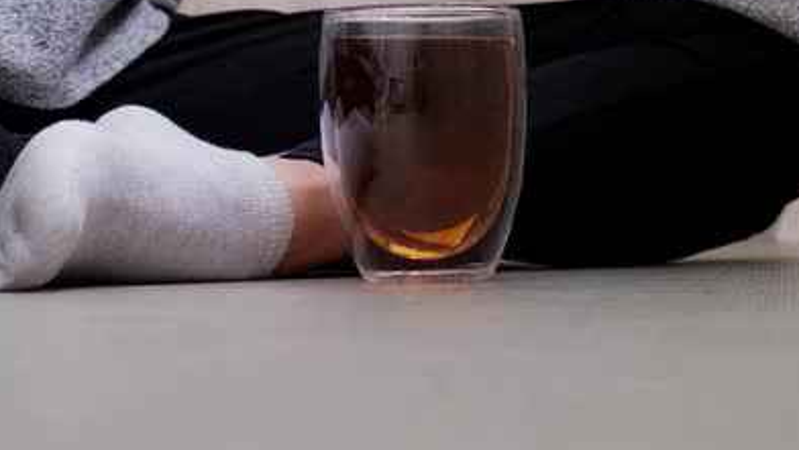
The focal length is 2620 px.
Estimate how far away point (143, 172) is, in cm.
123.5
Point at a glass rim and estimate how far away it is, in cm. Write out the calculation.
Location: (420, 13)
Edges: (323, 17), (518, 13)
Span in pixels = √((518 − 323)² + (17 − 13)²) = 195 px
Real span ≈ 9.0 cm
Distance = focal length × real span / span in pixels = 2620 × 9.0 / 195 = 120.9 cm
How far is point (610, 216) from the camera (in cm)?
144.1
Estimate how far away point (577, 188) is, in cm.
141.1
